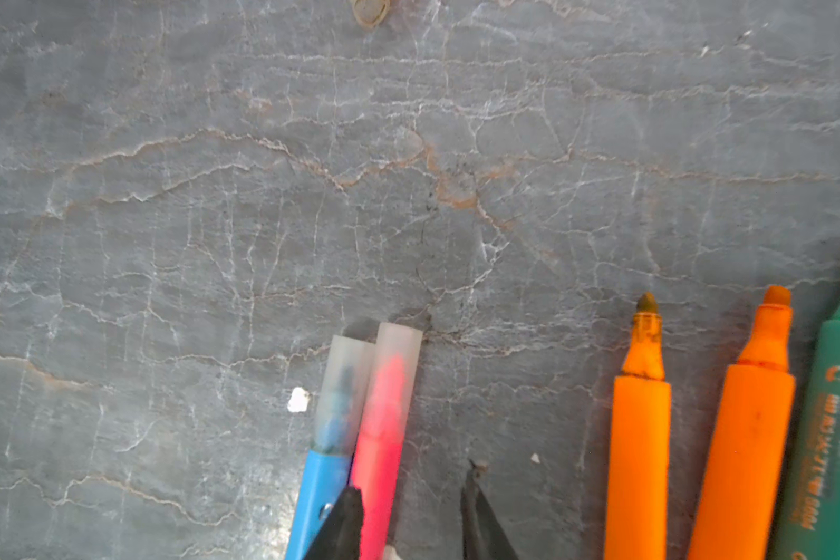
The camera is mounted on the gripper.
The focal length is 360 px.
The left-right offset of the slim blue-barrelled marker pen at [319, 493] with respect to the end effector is 2.7 centimeters to the left.
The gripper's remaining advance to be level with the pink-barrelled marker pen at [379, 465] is 1.8 centimeters.
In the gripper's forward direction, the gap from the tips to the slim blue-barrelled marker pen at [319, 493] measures 1.4 centimeters.
